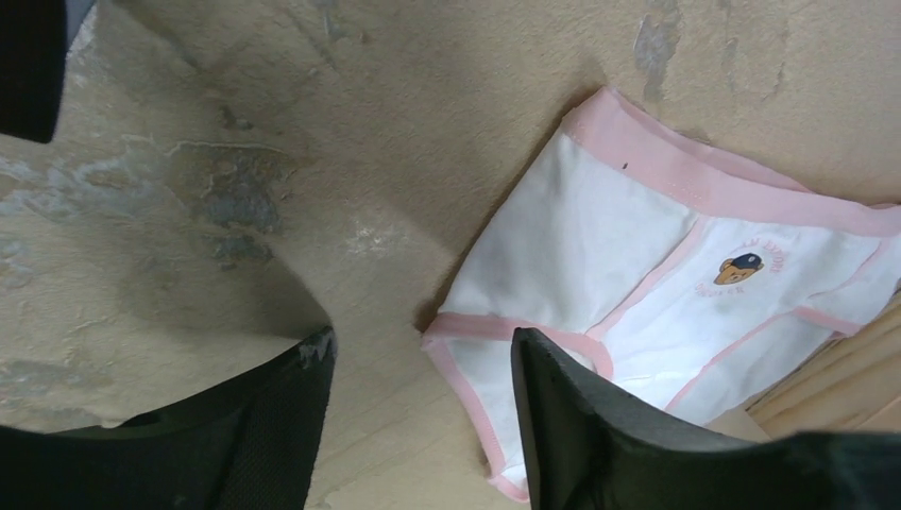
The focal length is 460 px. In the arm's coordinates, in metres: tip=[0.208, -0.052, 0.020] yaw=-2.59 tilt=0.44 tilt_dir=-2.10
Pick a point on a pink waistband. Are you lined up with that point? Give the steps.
Pink waistband: pixel (702, 175)
Going straight down, the gripper lands at: (419, 309)
Offset right in the image ≈ 0.096 m
Offset up in the image ≈ 0.040 m
Image right, in the arm's axes = (cos(yaw), sin(yaw)) = (cos(-2.59), sin(-2.59)) = (-0.852, -0.524)
Image up, in the arm's axes = (-sin(yaw), cos(yaw)) = (0.524, -0.852)
Move = offset right * image right + offset up * image up = 0.096 * (-0.852, -0.524) + 0.040 * (0.524, -0.852) = (-0.061, -0.084) m
Goal = tip + move = (0.208, -0.052) + (-0.061, -0.084) = (0.147, -0.136) m
Length of the move = sqrt((-0.061)^2 + (-0.084)^2) = 0.104 m
Lined up (within 0.02 m)? 0.104 >= 0.02, so no
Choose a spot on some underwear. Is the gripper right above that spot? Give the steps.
Underwear: pixel (690, 270)
Going straight down, the gripper lands at: (419, 309)
Offset right in the image ≈ 0.117 m
Offset up in the image ≈ -0.010 m, after correcting for the viewing angle (in raw pixels, the point is above the landing spot)
Image right, in the arm's axes = (cos(yaw), sin(yaw)) = (cos(-2.59), sin(-2.59)) = (-0.852, -0.524)
Image up, in the arm's axes = (-sin(yaw), cos(yaw)) = (0.524, -0.852)
Move = offset right * image right + offset up * image up = 0.117 * (-0.852, -0.524) + (-0.010) * (0.524, -0.852) = (-0.105, -0.053) m
Goal = tip + move = (0.208, -0.052) + (-0.105, -0.053) = (0.103, -0.105) m
Length of the move = sqrt((-0.105)^2 + (-0.053)^2) = 0.118 m
Lined up (within 0.02 m)? 0.118 >= 0.02, so no
